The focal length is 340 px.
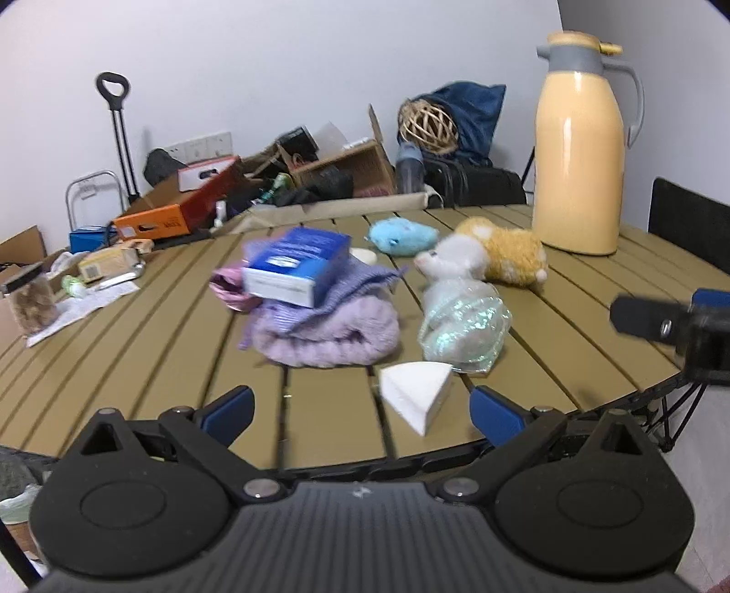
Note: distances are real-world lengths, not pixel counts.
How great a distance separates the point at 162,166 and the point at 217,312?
931 millimetres

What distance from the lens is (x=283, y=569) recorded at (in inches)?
1.51

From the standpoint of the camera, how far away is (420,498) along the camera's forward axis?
56 millimetres

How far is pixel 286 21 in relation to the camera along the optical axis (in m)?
0.86

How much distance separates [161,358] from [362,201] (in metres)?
0.52

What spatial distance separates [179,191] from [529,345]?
3.416 ft

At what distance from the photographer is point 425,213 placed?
64.3 centimetres

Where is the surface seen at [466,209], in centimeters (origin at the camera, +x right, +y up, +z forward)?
(20.7, 19.3, 65.0)

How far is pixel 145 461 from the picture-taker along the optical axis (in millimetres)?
59

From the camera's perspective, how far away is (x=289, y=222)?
671 mm

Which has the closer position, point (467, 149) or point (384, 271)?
point (384, 271)

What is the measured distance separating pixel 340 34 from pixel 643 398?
50.68 inches

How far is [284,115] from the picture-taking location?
3.371ft

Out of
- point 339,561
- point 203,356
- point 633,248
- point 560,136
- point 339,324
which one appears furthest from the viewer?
point 633,248

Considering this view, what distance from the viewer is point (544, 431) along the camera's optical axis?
0.258 ft

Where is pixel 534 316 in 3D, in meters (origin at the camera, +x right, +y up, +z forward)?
(0.151, -0.011, 0.277)

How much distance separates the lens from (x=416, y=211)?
0.66 m

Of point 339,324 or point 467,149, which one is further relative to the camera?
point 467,149

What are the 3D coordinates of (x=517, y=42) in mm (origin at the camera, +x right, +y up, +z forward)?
(619, 1060, 967)

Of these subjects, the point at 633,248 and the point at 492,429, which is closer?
the point at 492,429

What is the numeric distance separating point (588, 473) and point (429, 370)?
0.14m

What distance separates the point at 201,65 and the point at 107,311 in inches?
40.03

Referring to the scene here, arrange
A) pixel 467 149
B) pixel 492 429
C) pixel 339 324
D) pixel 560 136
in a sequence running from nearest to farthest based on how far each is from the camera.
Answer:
pixel 492 429, pixel 339 324, pixel 560 136, pixel 467 149
